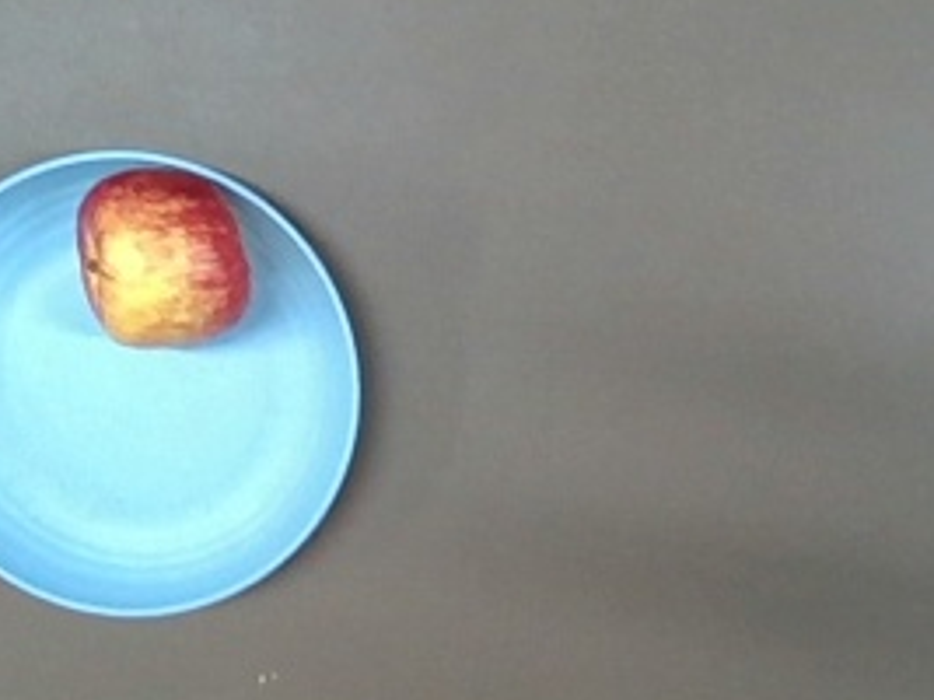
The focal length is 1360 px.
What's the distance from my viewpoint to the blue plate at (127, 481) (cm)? about 60.0cm
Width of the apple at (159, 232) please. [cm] about 6.3cm
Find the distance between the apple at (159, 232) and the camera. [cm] about 52.2cm
